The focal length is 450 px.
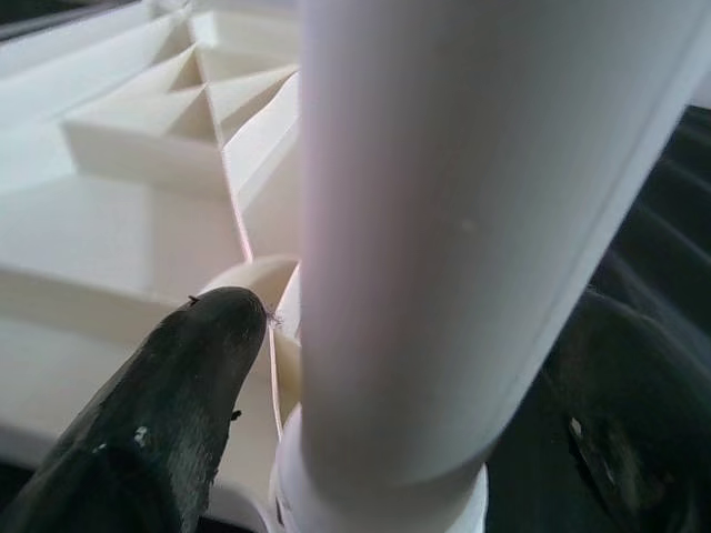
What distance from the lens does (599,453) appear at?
0.069m

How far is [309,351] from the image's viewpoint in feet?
0.224

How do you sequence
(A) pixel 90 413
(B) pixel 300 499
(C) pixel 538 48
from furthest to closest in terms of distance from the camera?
(B) pixel 300 499 → (A) pixel 90 413 → (C) pixel 538 48

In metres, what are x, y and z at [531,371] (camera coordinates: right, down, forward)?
(0.027, 0.017, 0.069)

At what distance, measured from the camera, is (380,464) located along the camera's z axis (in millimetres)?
69

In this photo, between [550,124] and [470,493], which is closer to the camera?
[550,124]

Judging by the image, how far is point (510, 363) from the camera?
0.062 metres

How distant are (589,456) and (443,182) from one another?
0.171ft

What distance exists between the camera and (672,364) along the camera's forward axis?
0.216ft

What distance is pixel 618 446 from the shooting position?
0.067 metres

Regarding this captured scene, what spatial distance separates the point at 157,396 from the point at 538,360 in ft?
0.184

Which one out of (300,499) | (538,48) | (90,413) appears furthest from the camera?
(300,499)

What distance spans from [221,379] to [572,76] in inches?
2.53

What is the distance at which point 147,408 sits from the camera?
62 mm

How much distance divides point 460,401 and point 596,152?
36mm

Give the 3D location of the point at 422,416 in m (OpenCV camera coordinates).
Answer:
(0.009, 0.022, 0.062)

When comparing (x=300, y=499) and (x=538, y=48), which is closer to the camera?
(x=538, y=48)

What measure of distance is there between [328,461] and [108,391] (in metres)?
0.036

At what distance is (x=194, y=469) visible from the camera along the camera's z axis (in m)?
0.064

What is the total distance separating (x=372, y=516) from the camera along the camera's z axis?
7.6 cm

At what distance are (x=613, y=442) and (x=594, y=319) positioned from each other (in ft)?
0.063

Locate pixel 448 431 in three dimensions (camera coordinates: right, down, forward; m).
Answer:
(0.013, 0.025, 0.064)

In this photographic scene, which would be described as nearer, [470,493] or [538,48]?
[538,48]
